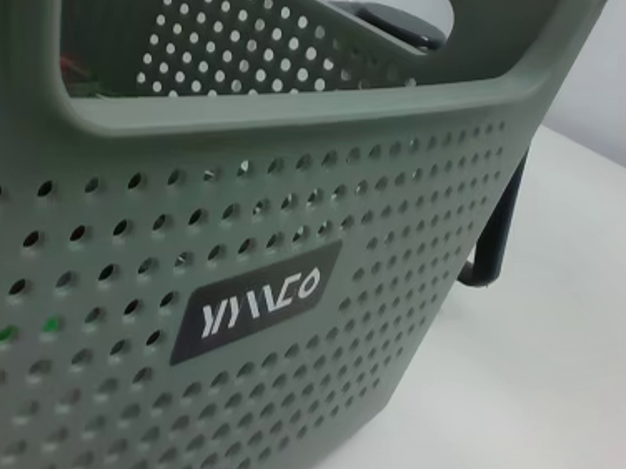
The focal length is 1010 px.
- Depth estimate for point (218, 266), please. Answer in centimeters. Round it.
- about 22 cm
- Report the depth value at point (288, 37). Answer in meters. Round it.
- about 0.45 m
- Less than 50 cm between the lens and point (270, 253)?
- yes
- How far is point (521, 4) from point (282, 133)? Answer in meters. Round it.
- about 0.20 m
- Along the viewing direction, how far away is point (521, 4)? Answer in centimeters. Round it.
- about 38 cm
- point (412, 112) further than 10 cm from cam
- yes
